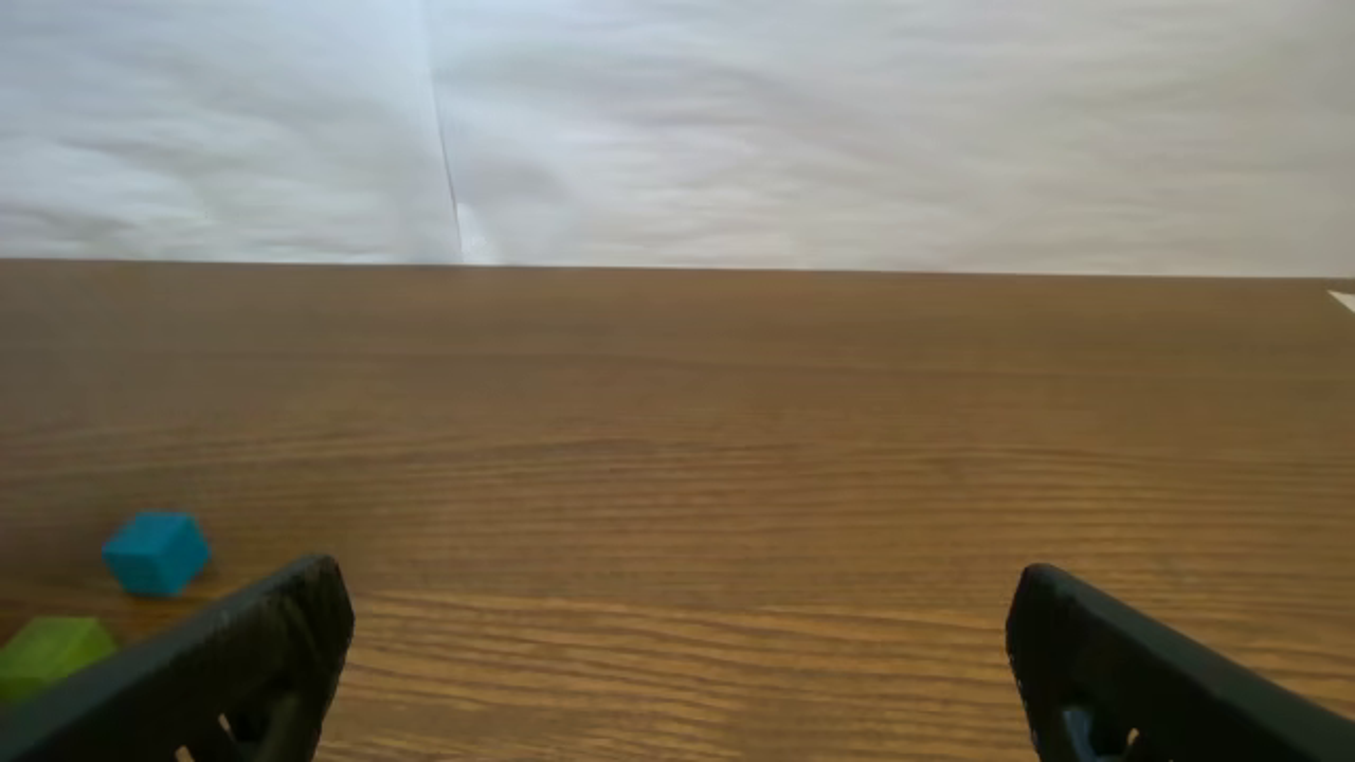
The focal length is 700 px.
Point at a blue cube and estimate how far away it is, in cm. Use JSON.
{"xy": [157, 553], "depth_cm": 31.1}
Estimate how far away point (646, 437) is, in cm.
42.4
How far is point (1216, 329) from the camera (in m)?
0.53
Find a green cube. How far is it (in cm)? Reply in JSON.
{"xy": [51, 650], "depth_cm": 26.1}
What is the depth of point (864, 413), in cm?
44.1
